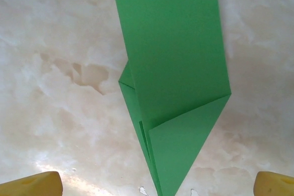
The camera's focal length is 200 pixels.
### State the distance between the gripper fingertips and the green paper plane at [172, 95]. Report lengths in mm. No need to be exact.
92 millimetres

